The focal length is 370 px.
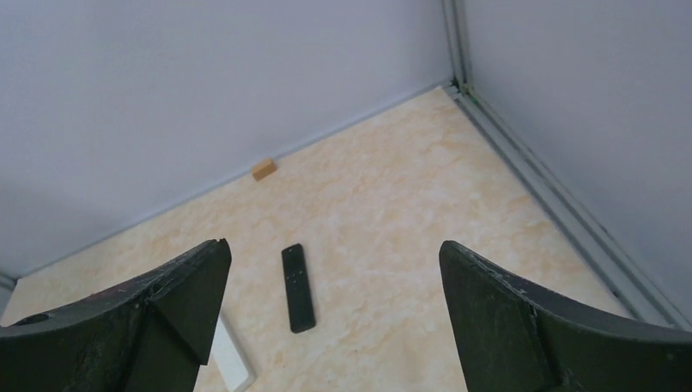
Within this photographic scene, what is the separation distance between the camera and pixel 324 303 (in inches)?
22.15

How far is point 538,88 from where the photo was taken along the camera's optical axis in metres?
0.522

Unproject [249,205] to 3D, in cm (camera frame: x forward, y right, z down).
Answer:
(76.1, -19.9, 2.0)

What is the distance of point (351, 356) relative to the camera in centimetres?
49.8

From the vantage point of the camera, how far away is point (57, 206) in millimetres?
811

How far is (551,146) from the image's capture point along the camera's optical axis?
556mm

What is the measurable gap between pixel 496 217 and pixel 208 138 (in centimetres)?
58.2

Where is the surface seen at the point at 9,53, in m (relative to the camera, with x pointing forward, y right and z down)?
(0.590, -0.548, -0.232)

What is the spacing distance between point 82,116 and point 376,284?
627mm

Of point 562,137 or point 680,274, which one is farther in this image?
point 562,137

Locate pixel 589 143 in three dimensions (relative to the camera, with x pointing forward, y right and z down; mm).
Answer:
(461, 302, -64)

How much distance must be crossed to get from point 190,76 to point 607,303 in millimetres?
732

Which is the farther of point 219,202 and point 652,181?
point 219,202

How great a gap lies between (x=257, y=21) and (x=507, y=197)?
1.674 feet

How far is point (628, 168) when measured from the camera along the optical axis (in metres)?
0.411

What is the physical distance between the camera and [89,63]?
62.8 cm

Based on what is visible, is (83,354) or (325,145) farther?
(325,145)

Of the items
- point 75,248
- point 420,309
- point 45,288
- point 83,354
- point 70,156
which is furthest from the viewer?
point 75,248

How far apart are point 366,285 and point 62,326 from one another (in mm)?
511

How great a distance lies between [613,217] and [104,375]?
55.8cm

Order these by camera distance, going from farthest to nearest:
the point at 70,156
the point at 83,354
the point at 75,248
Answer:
the point at 75,248
the point at 70,156
the point at 83,354

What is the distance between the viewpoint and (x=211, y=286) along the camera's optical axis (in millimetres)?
128

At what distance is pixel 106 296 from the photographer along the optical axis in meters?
0.088
